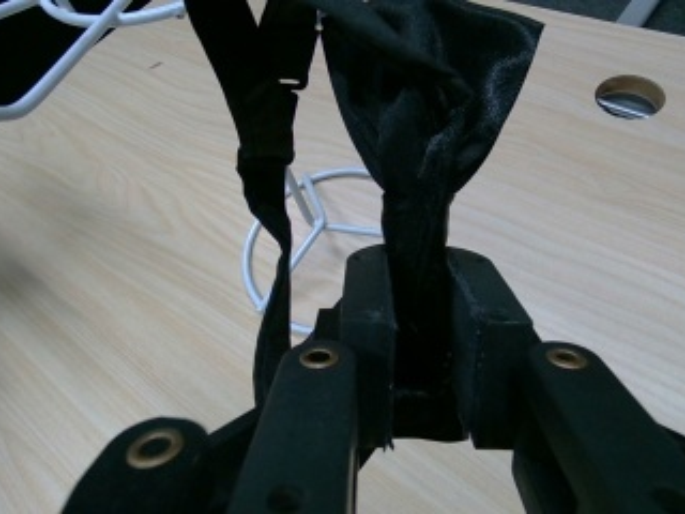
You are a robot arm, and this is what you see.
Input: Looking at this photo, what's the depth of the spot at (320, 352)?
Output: 7 cm
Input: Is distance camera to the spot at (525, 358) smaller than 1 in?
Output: no
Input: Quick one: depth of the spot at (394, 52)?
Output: 8 cm
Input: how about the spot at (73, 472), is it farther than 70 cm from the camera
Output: no
